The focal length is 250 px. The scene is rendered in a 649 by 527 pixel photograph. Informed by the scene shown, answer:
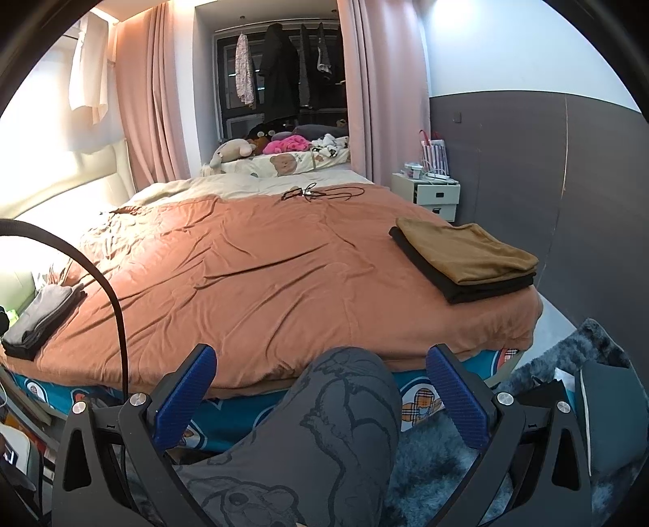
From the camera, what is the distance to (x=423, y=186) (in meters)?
1.39

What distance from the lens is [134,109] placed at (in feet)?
3.71

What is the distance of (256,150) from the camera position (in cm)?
164.0

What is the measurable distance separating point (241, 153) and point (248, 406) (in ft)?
5.18

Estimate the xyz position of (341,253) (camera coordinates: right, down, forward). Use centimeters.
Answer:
(4.4, -4.9, 56.7)

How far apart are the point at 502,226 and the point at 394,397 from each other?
1.36 m

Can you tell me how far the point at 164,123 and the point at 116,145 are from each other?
1.370 ft

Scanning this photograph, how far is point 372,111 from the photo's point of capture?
4.272 ft

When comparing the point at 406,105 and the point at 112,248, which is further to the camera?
the point at 406,105

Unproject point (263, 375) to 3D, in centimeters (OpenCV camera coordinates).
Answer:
(-8.6, 14.8, 35.9)

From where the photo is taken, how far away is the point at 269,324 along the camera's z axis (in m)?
0.41

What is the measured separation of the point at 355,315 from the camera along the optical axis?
0.41 meters

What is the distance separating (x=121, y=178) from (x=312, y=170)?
132.6 centimetres

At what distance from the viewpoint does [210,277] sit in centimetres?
53.9

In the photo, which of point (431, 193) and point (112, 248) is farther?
point (431, 193)

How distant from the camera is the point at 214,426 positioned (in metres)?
0.42

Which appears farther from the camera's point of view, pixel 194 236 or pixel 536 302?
pixel 194 236
